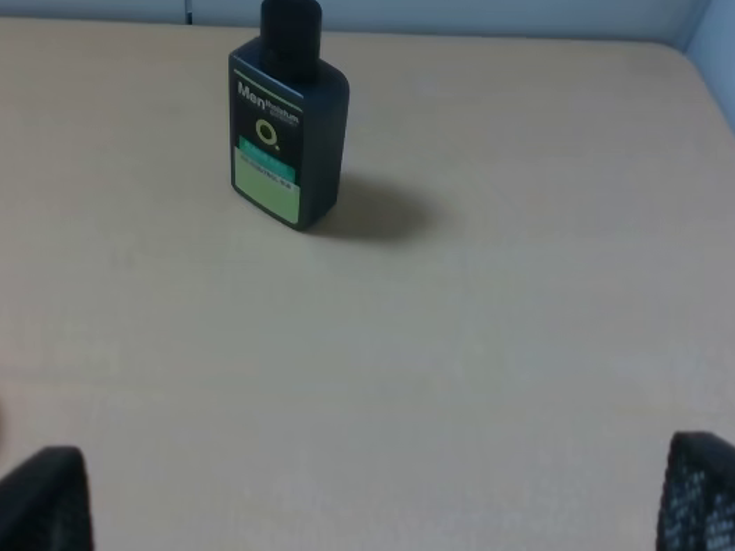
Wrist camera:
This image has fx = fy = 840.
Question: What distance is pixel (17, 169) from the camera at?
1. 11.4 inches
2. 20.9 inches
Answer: 2

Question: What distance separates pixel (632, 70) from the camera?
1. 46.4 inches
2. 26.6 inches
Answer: 2

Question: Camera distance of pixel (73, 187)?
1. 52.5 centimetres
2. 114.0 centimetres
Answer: 1

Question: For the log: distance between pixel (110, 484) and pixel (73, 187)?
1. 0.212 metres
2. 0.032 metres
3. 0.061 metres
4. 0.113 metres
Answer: 1

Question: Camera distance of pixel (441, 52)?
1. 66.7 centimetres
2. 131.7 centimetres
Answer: 1

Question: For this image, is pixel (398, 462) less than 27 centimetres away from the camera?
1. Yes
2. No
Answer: 2

